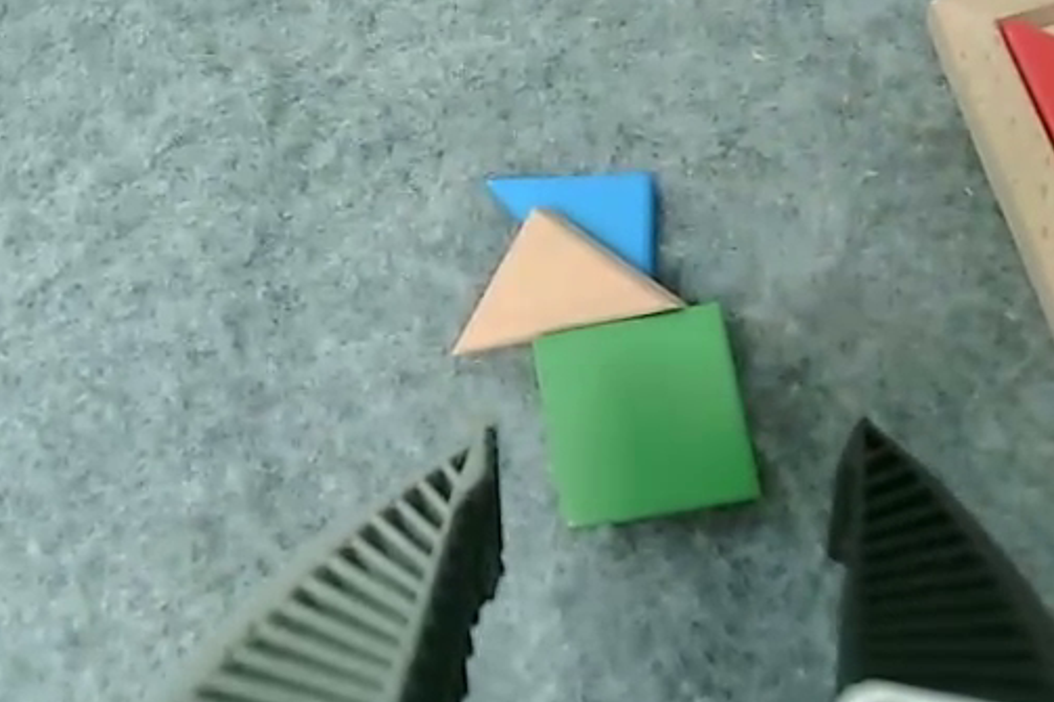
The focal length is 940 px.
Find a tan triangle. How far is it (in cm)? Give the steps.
Position in the image: (556, 281)
Edges: (541, 211), (567, 327)
Size in pixels = √((567 − 541)² + (327 − 211)²) = 119 px
Actual size ≈ 2.1 cm
Depth = focal length × actual size / size in pixels = 940 × 2.1 / 119 = 16.6 cm
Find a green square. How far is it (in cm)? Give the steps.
Position in the image: (646, 418)
Edges: (626, 321), (662, 513)
Size in pixels = √((662 − 626)² + (513 − 321)²) = 195 px
Actual size ≈ 3.1 cm
Depth = focal length × actual size / size in pixels = 940 × 3.1 / 195 = 14.9 cm
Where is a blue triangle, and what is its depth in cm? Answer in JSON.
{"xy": [612, 208], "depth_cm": 17.0}
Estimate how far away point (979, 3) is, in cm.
16.9
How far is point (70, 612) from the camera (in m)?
0.175
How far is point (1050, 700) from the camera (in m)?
0.085
